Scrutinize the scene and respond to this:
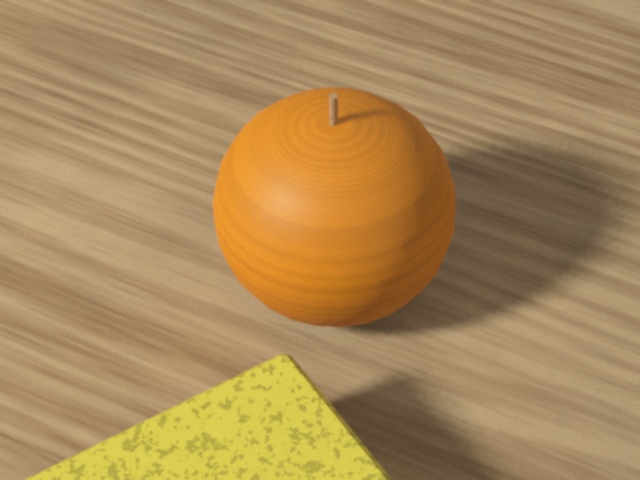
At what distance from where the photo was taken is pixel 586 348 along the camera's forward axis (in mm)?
464

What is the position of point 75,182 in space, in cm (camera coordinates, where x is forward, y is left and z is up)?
(51.9, 8.3, 1.9)

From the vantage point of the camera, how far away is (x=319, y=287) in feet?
1.423

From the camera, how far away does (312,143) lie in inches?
17.02

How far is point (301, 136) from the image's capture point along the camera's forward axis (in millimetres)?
435

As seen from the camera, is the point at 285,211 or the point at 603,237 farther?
the point at 603,237

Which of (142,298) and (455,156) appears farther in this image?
(455,156)

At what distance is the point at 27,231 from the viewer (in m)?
0.503

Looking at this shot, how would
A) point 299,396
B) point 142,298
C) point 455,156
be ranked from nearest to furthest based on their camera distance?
1. point 299,396
2. point 142,298
3. point 455,156

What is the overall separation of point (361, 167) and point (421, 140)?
25 millimetres

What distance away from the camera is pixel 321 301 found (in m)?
0.438

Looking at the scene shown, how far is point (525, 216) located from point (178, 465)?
0.534 ft

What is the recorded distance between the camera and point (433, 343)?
1.531ft

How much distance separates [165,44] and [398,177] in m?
0.169

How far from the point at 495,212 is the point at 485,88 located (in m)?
0.063

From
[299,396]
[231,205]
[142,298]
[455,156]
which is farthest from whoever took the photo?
[455,156]

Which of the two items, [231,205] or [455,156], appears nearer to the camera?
[231,205]

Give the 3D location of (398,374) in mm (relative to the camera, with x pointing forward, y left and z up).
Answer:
(459, -23, -40)

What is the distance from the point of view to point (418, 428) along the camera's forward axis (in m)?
0.444

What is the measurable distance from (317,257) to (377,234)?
1.8 centimetres

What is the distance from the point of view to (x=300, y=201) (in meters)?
0.427

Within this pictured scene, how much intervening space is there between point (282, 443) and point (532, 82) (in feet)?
0.670

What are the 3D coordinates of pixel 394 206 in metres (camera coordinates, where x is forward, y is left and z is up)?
(0.429, -0.021, 0.009)
